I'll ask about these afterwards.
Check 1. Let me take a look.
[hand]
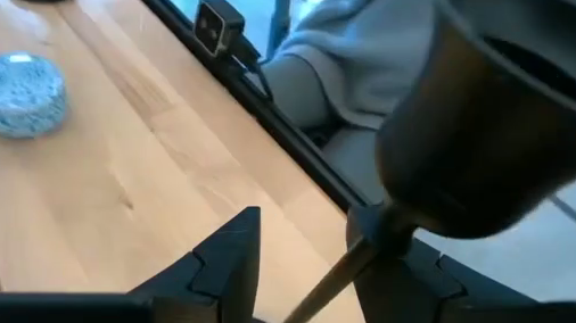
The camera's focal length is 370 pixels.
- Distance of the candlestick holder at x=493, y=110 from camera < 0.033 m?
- nope
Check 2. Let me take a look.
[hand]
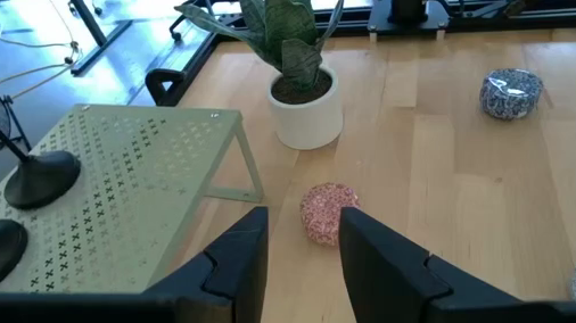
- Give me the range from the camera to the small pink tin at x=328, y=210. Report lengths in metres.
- 0.380 m
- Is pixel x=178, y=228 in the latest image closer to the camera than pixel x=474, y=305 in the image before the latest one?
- nope
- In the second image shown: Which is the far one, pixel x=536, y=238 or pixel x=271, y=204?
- pixel x=271, y=204
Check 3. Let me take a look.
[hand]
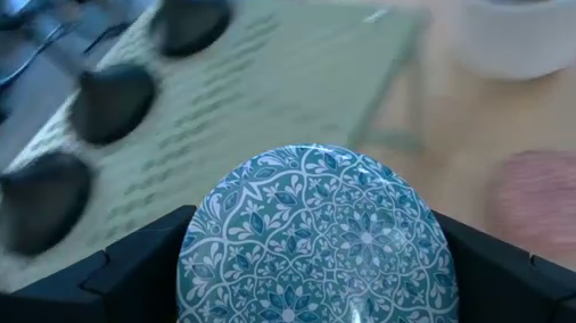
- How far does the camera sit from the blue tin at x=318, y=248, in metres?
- 0.079 m
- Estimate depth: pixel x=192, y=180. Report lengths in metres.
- 0.188 m
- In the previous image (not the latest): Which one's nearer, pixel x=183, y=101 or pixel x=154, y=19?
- pixel x=183, y=101
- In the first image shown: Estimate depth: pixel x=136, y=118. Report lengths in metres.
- 0.317 m
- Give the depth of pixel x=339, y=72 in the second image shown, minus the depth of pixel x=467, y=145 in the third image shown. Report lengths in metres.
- 0.304 m
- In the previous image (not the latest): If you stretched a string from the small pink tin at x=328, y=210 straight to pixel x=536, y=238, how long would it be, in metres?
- 0.200 m
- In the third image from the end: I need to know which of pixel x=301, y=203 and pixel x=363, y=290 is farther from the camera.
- pixel x=301, y=203
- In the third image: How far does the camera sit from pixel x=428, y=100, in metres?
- 0.334 m
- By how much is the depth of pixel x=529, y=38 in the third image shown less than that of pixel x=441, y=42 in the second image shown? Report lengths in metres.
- 0.333 m
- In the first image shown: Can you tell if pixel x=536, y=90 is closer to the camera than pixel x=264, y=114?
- yep
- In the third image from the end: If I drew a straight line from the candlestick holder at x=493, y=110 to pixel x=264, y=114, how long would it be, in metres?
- 0.320 m
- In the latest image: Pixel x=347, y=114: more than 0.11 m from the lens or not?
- yep
